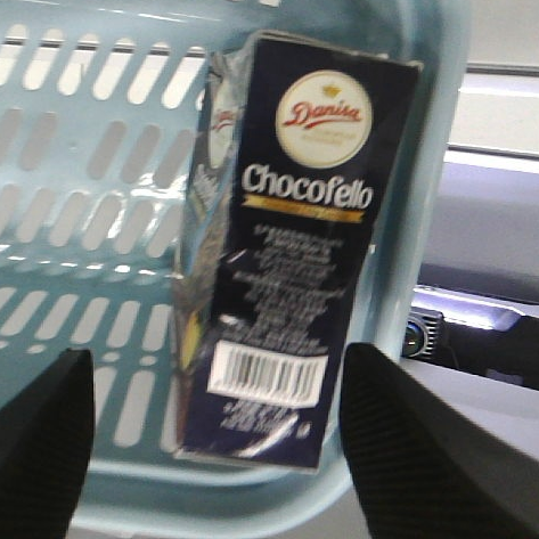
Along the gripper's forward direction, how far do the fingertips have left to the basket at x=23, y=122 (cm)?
19.1 cm
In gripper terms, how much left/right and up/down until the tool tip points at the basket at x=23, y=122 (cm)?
left by 9.5 cm; up by 2.6 cm
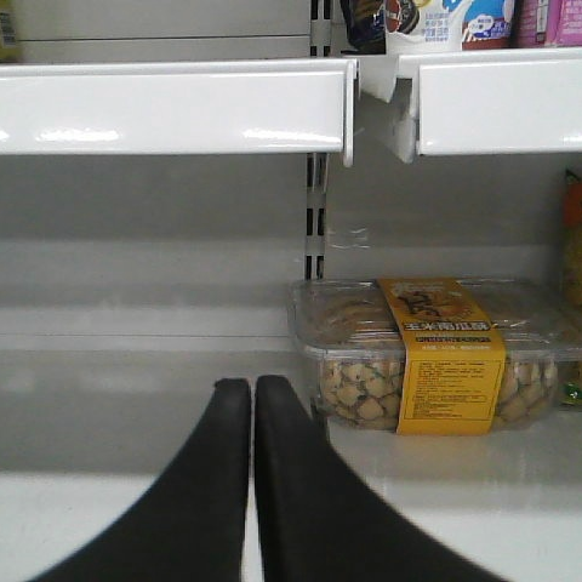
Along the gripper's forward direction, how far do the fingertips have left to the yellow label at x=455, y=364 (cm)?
29.3 cm
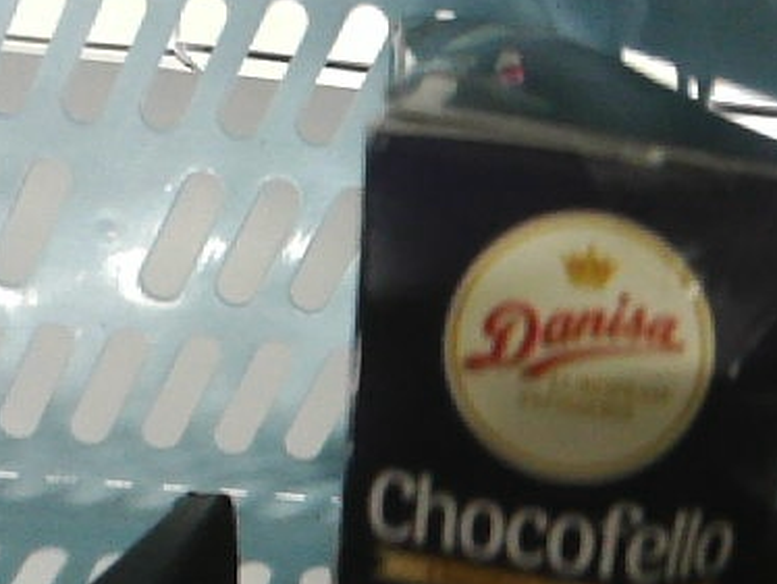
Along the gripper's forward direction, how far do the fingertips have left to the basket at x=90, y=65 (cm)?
13.1 cm
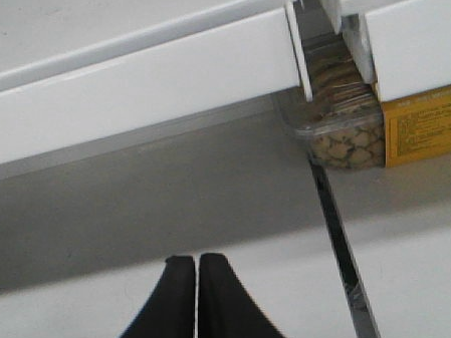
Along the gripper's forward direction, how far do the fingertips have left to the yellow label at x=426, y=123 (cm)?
31.7 cm
